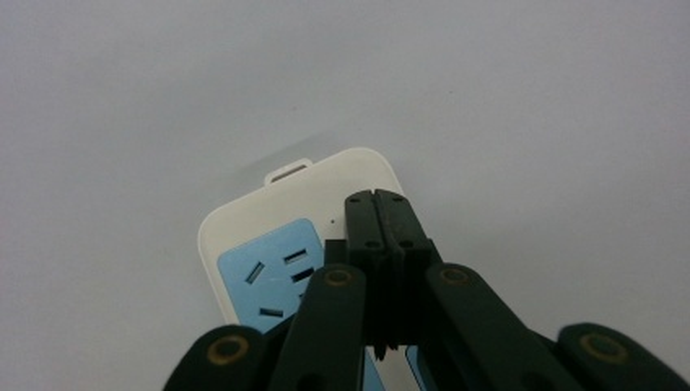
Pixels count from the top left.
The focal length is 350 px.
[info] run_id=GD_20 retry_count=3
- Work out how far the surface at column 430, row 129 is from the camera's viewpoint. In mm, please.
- I'd say 147 mm.
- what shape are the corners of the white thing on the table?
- they're rounded.
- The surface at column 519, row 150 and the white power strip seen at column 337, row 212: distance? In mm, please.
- Around 83 mm.
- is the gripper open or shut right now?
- it's closed, with the two fingertips together.
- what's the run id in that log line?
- the run id is GD_20.
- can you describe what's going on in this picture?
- a black gripper is reaching in from the bottom of the frame, over a white power strip with light blue socket panels. the strip sits at an angle on a plain pale grey surface, and the gripper hides part of it.
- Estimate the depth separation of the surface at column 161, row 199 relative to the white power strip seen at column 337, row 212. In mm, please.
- About 33 mm.
